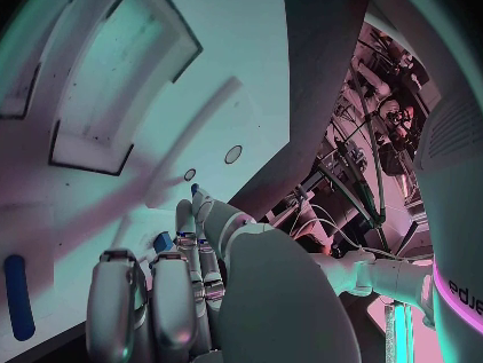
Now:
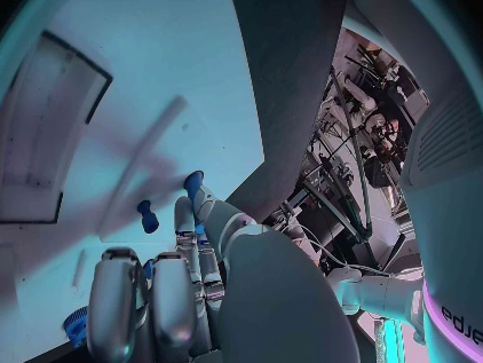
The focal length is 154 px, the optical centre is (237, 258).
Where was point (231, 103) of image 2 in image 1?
[271, 88]
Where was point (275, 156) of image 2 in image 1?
[297, 138]
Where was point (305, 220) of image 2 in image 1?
[320, 201]
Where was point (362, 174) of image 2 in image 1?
[377, 161]
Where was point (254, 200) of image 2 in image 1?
[274, 180]
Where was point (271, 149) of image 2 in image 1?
[295, 131]
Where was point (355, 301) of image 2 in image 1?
[368, 283]
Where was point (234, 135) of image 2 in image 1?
[269, 116]
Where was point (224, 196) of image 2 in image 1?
[253, 173]
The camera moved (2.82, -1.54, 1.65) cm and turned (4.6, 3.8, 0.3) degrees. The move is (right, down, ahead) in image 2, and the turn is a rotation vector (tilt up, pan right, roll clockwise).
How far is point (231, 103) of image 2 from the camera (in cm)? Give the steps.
Same point in image 1: (271, 88)
Lens distortion: too large to triangulate
Depth ≈ 10.2 cm
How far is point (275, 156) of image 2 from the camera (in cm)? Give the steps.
Same point in image 1: (297, 138)
Lens distortion: too large to triangulate
Depth ≈ 23.9 cm
